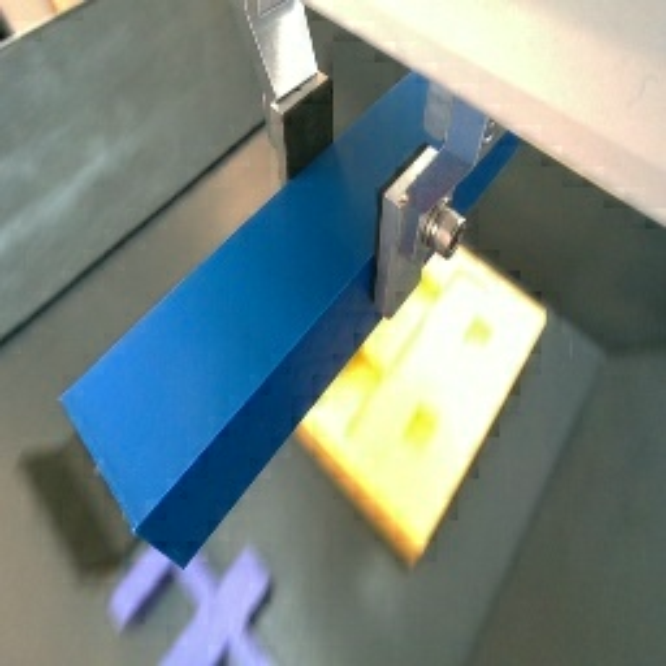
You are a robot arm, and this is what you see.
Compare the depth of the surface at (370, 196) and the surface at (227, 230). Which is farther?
the surface at (227, 230)

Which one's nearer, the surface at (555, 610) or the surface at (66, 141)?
the surface at (555, 610)

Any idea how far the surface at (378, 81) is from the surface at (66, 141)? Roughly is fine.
~40 centimetres

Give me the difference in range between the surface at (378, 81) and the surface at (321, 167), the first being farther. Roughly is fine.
~39 centimetres

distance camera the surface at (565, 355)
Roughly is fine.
~46 centimetres

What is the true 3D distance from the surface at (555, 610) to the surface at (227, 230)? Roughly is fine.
~48 centimetres

